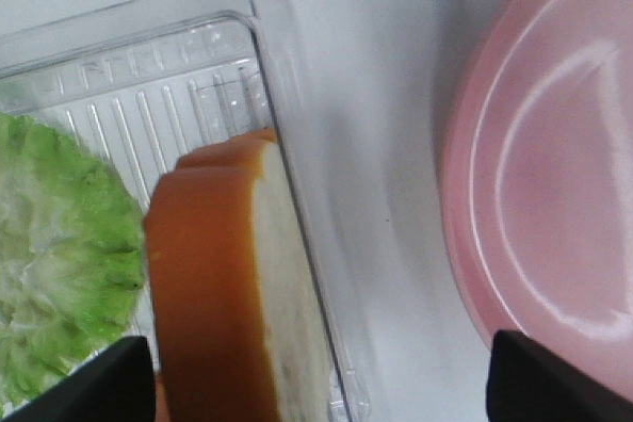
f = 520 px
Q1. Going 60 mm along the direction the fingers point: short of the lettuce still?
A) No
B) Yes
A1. B

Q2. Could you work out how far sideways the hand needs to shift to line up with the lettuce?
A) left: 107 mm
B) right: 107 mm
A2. A

